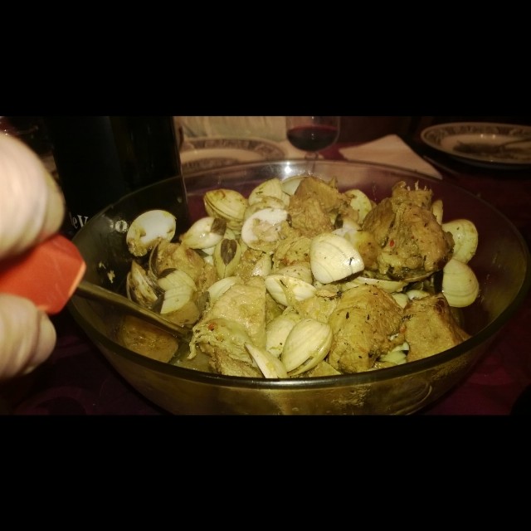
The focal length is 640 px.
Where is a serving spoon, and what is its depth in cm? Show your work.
Position in the image: (128, 307)
Endpoints: (78, 284), (188, 334)
Size in pixels = √((188 - 78)² + (334 - 284)²) = 121 px
Actual size ≈ 6.4 cm
Depth = focal length × actual size / size in pixels = 640 × 6.4 / 121 = 33.9 cm
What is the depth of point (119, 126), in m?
0.432
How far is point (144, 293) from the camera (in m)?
0.403
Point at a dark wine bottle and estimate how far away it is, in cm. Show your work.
Position in the image: (109, 159)
Endpoints: (58, 174), (176, 141)
Size in pixels = √((176 - 58)² + (174 - 141)²) = 123 px
Actual size ≈ 8.5 cm
Depth = focal length × actual size / size in pixels = 640 × 8.5 / 123 = 44.2 cm
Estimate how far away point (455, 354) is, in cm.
31.1
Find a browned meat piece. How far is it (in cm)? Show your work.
Position in the image: (408, 236)
Endpoints: (393, 187), (424, 277)
Size in pixels = √((424 - 393)² + (277 - 187)²) = 95 px
Actual size ≈ 6.0 cm
Depth = focal length × actual size / size in pixels = 640 × 6.0 / 95 = 40.4 cm
